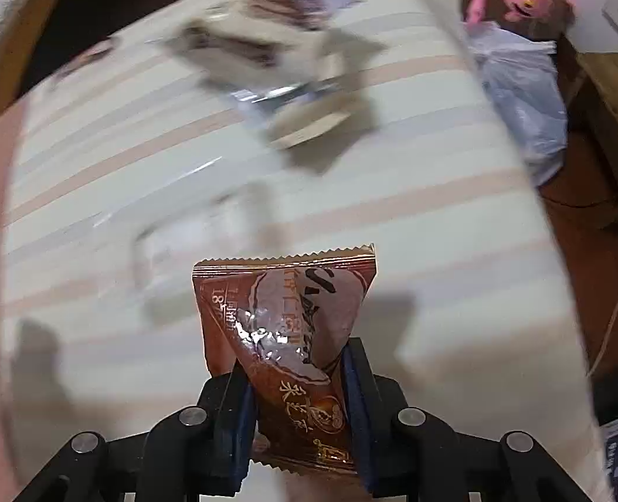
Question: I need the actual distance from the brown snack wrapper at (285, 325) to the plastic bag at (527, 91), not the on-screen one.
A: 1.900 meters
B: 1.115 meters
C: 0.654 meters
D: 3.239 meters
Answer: C

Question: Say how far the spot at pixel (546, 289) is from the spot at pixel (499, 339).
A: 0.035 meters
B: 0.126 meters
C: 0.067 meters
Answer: A

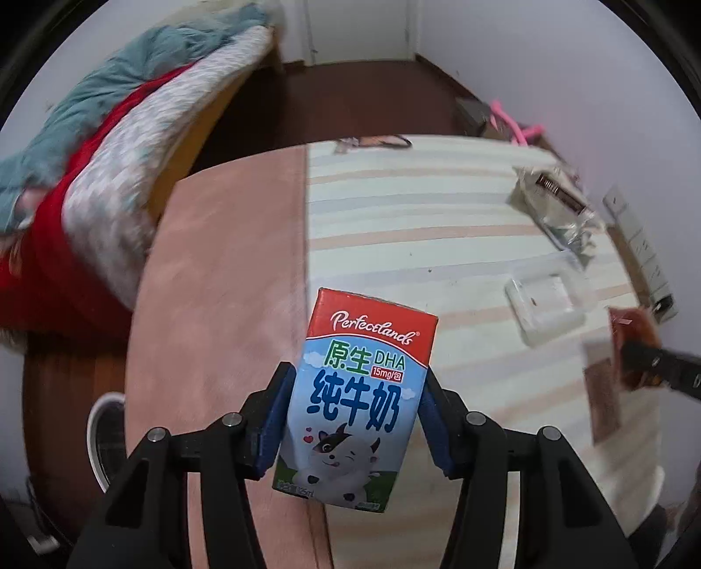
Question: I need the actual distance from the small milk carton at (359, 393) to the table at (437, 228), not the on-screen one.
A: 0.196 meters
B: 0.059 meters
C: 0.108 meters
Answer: A

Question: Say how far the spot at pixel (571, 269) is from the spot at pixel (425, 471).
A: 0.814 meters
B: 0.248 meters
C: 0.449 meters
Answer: B

